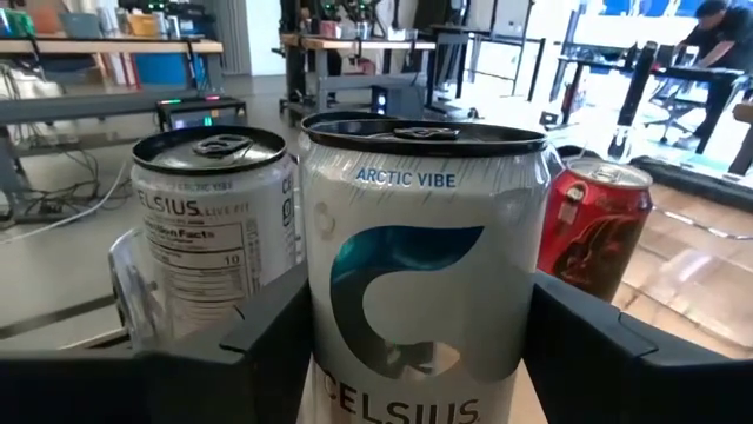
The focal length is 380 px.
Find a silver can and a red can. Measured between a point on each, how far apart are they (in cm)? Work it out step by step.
Silver can: at (425, 190), depth: about 6.6 cm
Red can: at (600, 200), depth: about 24.8 cm
Difference across the image: about 13.7 cm
Depth difference = 24.8 - 6.6 = 18.2 cm
Straight-line distance = sqrt(difference across the image^2 + depth difference^2) = sqrt(13.7^2 + 18.2^2) = 22.8 cm
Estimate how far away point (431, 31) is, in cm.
368.3
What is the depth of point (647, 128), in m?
4.01
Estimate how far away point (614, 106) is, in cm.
414.6
